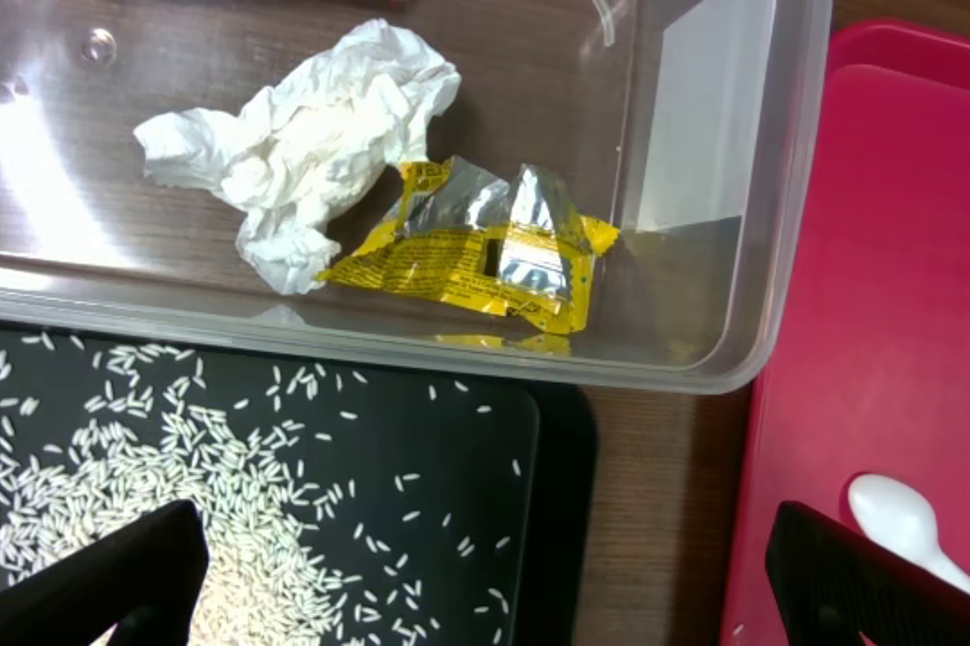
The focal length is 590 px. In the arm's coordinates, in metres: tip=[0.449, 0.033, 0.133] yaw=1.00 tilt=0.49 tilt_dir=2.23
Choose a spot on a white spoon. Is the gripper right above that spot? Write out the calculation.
White spoon: at (895, 514)
Spot straight below the gripper: (427, 411)
Error right in the image ≈ 0.220 m
Error up in the image ≈ -0.051 m
Image right, in the arm's axes = (cos(yaw), sin(yaw)) = (cos(1.00), sin(1.00)) = (0.540, 0.841)
Image up, in the arm's axes = (-sin(yaw), cos(yaw)) = (-0.841, 0.540)
Move = error right * image right + error up * image up = 0.220 * (0.540, 0.841) + (-0.051) * (-0.841, 0.540) = (0.162, 0.157) m
Target = tip + move = (0.449, 0.033) + (0.162, 0.157) = (0.611, 0.190) m
Distance to move = sqrt(0.162^2 + 0.157^2) = 0.226 m
Lined up (within 0.02 m)? 0.226 >= 0.02, so no
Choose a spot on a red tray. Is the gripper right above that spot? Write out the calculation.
Red tray: at (911, 388)
Spot straight below the gripper: (427, 411)
Error right in the image ≈ 0.234 m
Error up in the image ≈ 0.008 m
Image right, in the arm's axes = (cos(yaw), sin(yaw)) = (cos(1.00), sin(1.00)) = (0.540, 0.841)
Image up, in the arm's axes = (-sin(yaw), cos(yaw)) = (-0.841, 0.540)
Move = error right * image right + error up * image up = 0.234 * (0.540, 0.841) + 0.008 * (-0.841, 0.540) = (0.120, 0.201) m
Target = tip + move = (0.449, 0.033) + (0.120, 0.201) = (0.569, 0.234) m
Distance to move = sqrt(0.120^2 + 0.201^2) = 0.234 m
Lined up (within 0.02 m)? 0.234 >= 0.02, so no
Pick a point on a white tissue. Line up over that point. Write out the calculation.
White tissue: at (288, 160)
Spot straight below the gripper: (427, 411)
Error right in the image ≈ -0.050 m
Error up in the image ≈ 0.088 m
Image right, in the arm's axes = (cos(yaw), sin(yaw)) = (cos(1.00), sin(1.00)) = (0.540, 0.841)
Image up, in the arm's axes = (-sin(yaw), cos(yaw)) = (-0.841, 0.540)
Move = error right * image right + error up * image up = -0.050 * (0.540, 0.841) + 0.088 * (-0.841, 0.540) = (-0.101, 0.005) m
Target = tip + move = (0.449, 0.033) + (-0.101, 0.005) = (0.348, 0.038) m
Distance to move = sqrt((-0.101)^2 + 0.005^2) = 0.101 m
Lined up already (within 0.02 m)? 0.101 >= 0.02, so no
